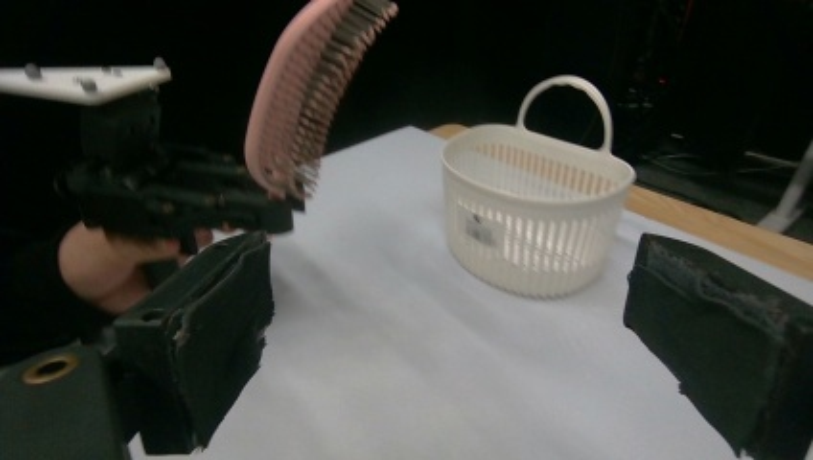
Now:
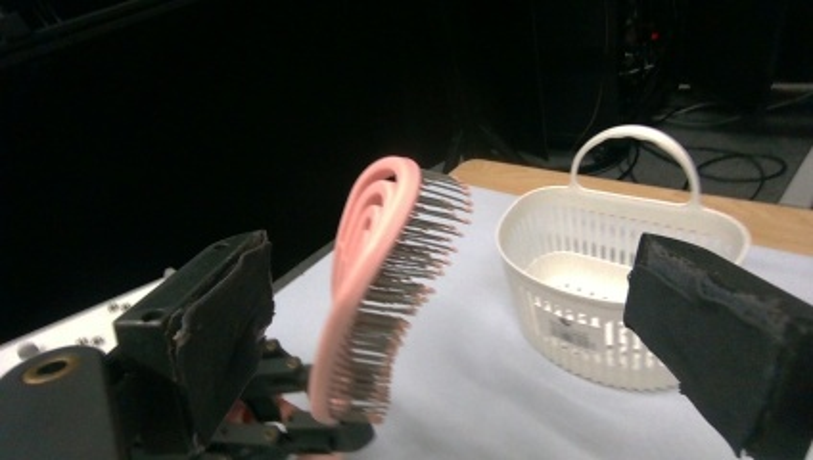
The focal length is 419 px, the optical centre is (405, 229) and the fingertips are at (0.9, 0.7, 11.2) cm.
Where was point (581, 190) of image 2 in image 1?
[525, 132]
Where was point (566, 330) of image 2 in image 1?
[477, 228]
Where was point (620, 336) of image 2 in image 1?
[518, 233]
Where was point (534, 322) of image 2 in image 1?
[454, 223]
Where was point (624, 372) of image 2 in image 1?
[514, 274]
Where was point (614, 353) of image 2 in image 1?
[510, 252]
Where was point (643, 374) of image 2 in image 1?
[530, 279]
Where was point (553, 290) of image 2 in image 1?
[473, 186]
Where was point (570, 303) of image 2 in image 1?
[483, 198]
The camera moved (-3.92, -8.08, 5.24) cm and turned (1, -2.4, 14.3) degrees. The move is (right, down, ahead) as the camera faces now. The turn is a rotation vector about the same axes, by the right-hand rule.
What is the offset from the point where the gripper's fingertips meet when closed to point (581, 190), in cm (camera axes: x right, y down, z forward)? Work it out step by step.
In image 1: (525, 132)
Lens distortion: small
Corrected for the turn = (525, 132) rotated by (-1, 2.4, -14.3) degrees = (516, 110)
Shift in y = 110 - 190 = -80 px
Pixels from centre = 110 - 229 = -119 px
Depth = (focal length · move down - pixels from centre · move ahead) / shift = (419 · (-8.08) - (-119) · 5.24) / (-80) = (-3385.52 - (-623.56)) / (-80) = -2761.96 / (-80) = 34.5 cm
Right of the camera = (x - centre x) · depth / focal length = (581 - 405) · 34.5 / 419 = 14.5 cm
Down from the camera = (y - centre y) · depth / focal length = (190 - 229) · 34.5 / 419 = -3.2 cm
Offset = (right, down, depth) - fingertips = (14.5, -3.2, 34.5) - (0.9, 0.7, 11.2) = (13.6, -3.9, 23.3) cm
Between the fingers? no
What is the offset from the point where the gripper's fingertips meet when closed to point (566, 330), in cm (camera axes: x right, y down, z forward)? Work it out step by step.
In image 1: (477, 228)
Lens distortion: small
Corrected for the turn = (477, 228) rotated by (-1, 2.4, -14.3) degrees = (493, 215)
Shift in y = 215 - 330 = -115 px
Pixels from centre = 215 - 229 = -14 px
Depth = (focal length · move down - pixels from centre · move ahead) / shift = (419 · (-8.08) - (-14) · 5.24) / (-115) = (-3385.52 - (-73.36)) / (-115) = -3312.16 / (-115) = 28.8 cm
Right of the camera = (x - centre x) · depth / focal length = (566 - 405) · 28.8 / 419 = 11.1 cm
Down from the camera = (y - centre y) · depth / focal length = (330 - 229) · 28.8 / 419 = 6.9 cm
Offset = (right, down, depth) - fingertips = (11.1, 6.9, 28.8) - (0.9, 0.7, 11.2) = (10.2, 6.2, 17.6) cm
Between the fingers? no
